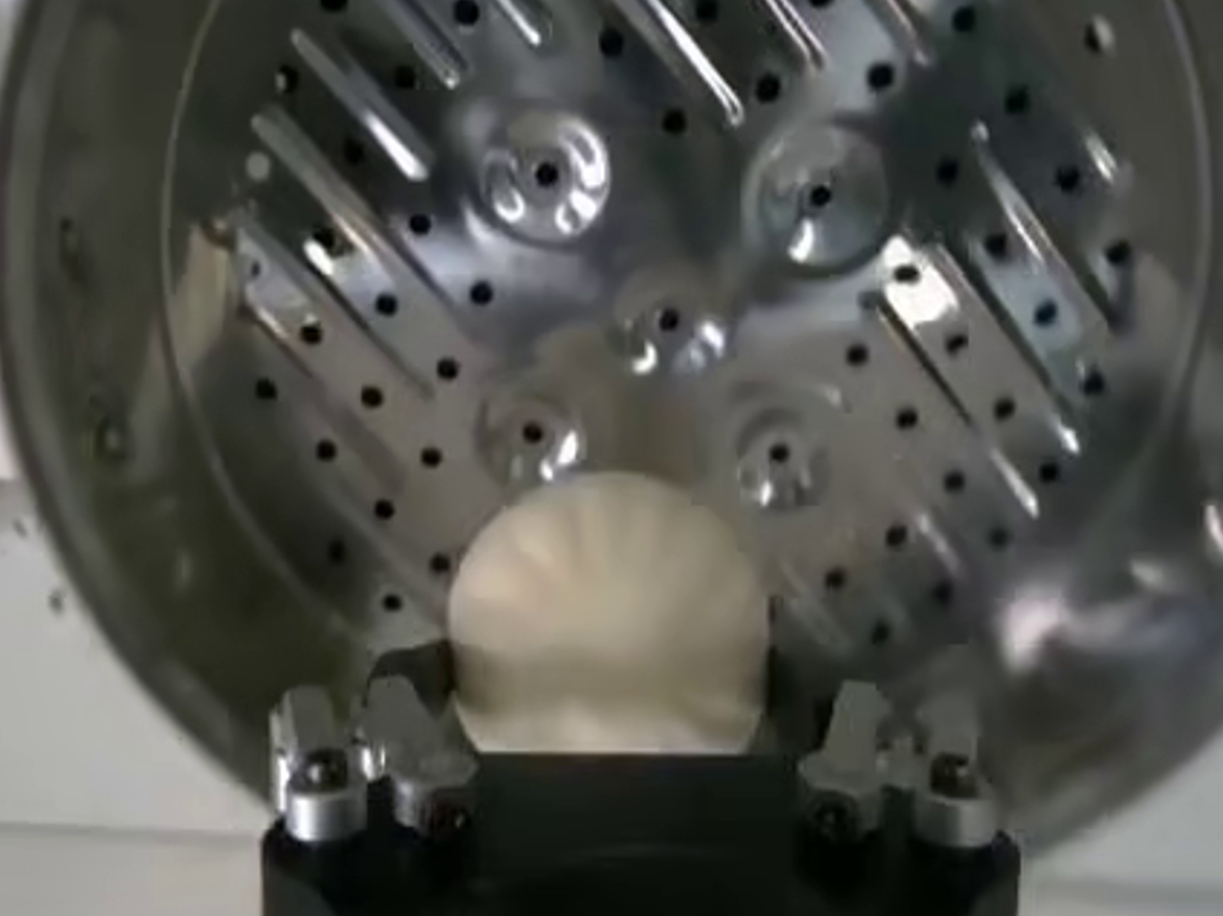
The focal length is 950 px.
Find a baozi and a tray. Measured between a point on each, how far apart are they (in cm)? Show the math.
Baozi: pixel (611, 619), depth ≈ 22.4 cm
Tray: pixel (784, 252), depth ≈ 25.0 cm
Difference across the image ≈ 10.3 cm
Depth difference = 25.0 - 22.4 = 2.6 cm
Total distance = sqrt(difference across the image^2 + depth difference^2) = sqrt(10.3^2 + 2.6^2) = 10.6 cm
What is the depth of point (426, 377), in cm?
26.8
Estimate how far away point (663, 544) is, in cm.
22.9
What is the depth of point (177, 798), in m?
0.520
